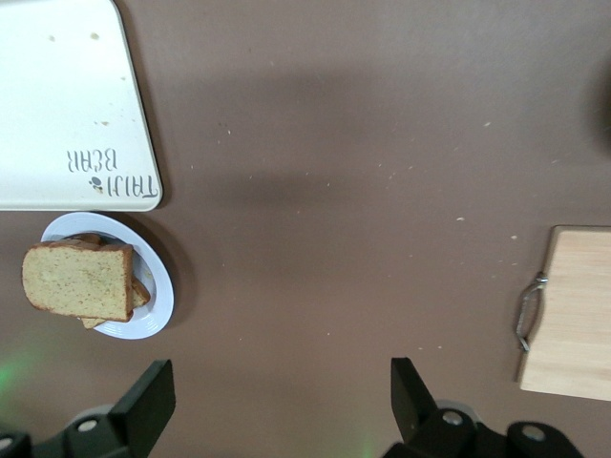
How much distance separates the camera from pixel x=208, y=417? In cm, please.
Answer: 68.7
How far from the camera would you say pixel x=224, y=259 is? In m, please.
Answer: 0.525
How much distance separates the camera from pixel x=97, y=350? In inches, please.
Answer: 26.6
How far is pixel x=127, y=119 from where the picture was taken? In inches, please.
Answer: 18.3
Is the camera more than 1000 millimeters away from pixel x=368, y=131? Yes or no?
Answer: no
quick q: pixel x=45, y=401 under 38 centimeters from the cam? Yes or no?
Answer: no
